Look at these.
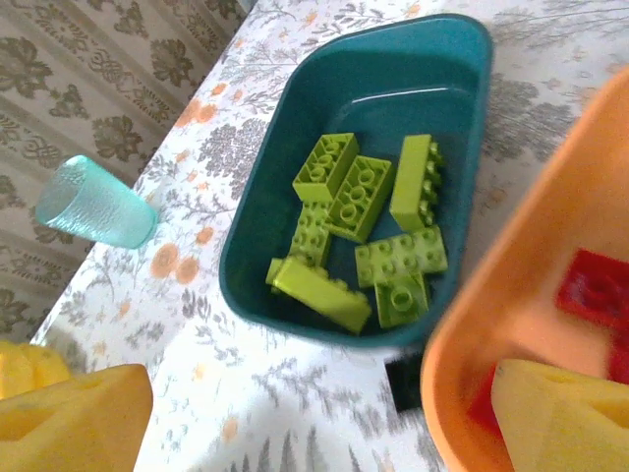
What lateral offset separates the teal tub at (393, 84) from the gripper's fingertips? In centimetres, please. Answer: 6.8 cm to the right
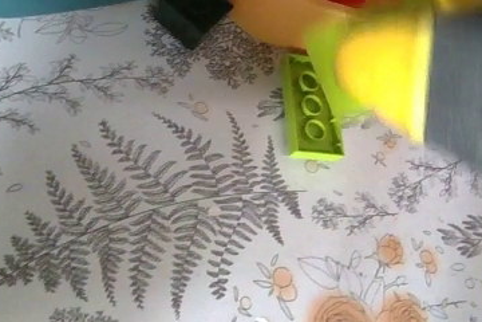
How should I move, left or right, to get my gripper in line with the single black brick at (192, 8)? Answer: Left
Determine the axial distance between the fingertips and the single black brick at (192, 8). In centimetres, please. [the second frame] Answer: 21.4 cm
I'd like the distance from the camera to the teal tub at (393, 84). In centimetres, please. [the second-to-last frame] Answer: 33.7 cm
